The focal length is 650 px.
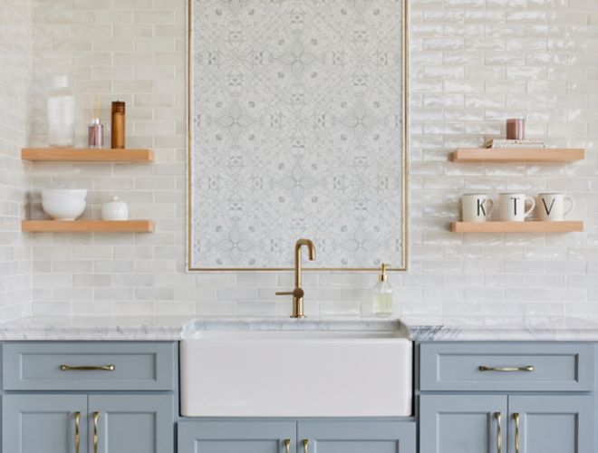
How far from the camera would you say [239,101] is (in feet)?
10.9

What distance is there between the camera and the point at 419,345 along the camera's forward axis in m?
2.77

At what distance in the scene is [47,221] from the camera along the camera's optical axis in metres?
3.19

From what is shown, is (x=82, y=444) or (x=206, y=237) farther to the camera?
(x=206, y=237)

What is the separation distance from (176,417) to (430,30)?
7.38 feet

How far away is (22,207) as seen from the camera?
3.24 m

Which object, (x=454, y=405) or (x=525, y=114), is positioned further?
(x=525, y=114)

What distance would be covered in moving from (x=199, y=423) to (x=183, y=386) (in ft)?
0.55

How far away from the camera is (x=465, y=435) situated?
272 cm

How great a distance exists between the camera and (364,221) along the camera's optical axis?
10.9 ft

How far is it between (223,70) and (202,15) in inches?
11.8

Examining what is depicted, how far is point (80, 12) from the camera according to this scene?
3.34m

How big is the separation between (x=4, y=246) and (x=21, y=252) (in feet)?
0.58

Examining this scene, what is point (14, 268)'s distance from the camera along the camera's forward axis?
313 cm

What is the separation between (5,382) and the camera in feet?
9.02

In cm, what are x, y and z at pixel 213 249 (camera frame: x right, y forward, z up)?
(-44, 332, -12)

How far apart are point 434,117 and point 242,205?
108 cm

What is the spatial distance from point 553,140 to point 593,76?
1.28 ft

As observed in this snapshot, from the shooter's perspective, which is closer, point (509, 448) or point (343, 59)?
point (509, 448)

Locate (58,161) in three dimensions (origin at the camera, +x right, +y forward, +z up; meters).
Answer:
(-1.23, 3.32, 0.33)

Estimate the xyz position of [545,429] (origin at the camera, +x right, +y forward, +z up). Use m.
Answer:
(1.04, 2.73, -0.86)
